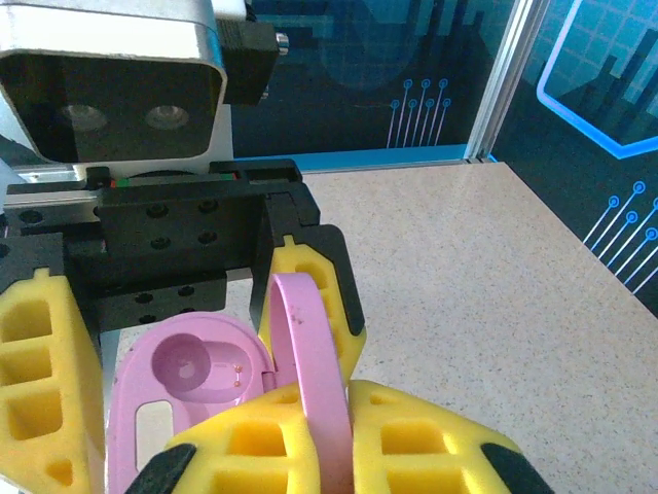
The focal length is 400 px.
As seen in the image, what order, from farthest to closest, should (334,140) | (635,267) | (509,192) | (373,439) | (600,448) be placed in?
(334,140) → (509,192) → (635,267) → (600,448) → (373,439)

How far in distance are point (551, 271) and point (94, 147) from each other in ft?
2.128

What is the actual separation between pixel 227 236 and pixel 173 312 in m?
0.042

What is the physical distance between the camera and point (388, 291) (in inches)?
21.88

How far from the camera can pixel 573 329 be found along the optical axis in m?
0.531

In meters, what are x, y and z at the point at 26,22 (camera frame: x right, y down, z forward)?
(-0.053, -0.040, 0.070)

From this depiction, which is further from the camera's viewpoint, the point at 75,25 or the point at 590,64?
the point at 590,64

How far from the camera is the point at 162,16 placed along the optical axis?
0.081m

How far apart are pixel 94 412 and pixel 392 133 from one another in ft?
2.648

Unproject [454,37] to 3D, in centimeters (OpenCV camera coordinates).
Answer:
(22.7, -38.9, 72.7)

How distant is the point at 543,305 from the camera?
1.831ft

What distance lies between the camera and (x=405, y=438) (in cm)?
7.1

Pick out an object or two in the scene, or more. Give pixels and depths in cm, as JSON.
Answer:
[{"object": "raised lid", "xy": [309, 341], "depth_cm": 7.8}]

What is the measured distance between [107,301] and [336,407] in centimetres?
11.0

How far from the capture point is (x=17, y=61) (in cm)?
7.1

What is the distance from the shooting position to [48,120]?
0.086 meters

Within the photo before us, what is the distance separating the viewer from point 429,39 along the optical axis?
71.9cm

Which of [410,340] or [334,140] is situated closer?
[410,340]
